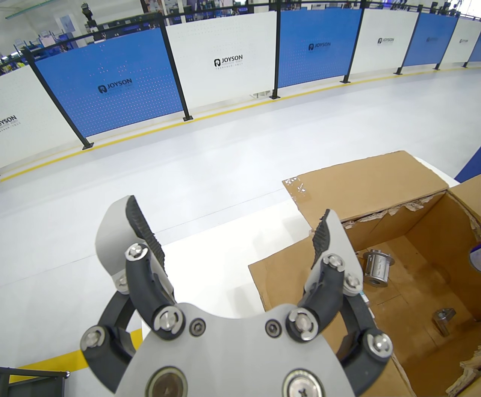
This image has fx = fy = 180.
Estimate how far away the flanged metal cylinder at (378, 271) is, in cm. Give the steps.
Physical size ≈ 7.2 cm
Opposite edges: (378, 250), (378, 287)
Apparent size = 287 − 250 = 37 px
Distance from the camera = focal length × physical size / apparent size = 180 × 7.2 / 37 = 35.0 cm
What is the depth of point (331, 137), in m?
1.98
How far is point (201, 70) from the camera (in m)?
2.31
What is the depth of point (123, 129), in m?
2.53
